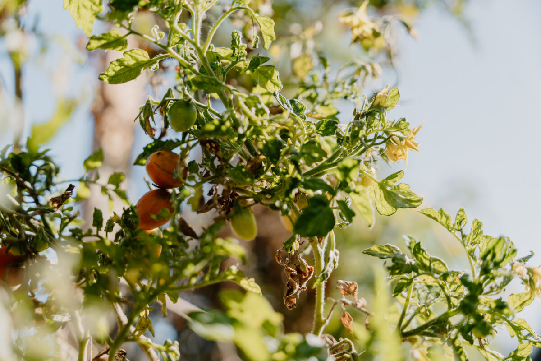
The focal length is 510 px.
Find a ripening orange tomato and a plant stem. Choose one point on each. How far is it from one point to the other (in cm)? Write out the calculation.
Ripening orange tomato: at (153, 208), depth ≈ 54.1 cm
Plant stem: at (318, 290), depth ≈ 52.3 cm
Difference in the image plane ≈ 19.5 cm
Depth difference = 54.1 - 52.3 = 1.8 cm
Distance = √(difference in the image plane² + depth difference²) = √(19.5² + 1.8²) = 19.6 cm
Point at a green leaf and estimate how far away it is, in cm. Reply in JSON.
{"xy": [127, 67], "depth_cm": 47.0}
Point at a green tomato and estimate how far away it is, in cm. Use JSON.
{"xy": [244, 223], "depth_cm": 45.2}
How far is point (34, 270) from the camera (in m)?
0.524
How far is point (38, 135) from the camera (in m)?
0.542
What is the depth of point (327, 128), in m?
0.488
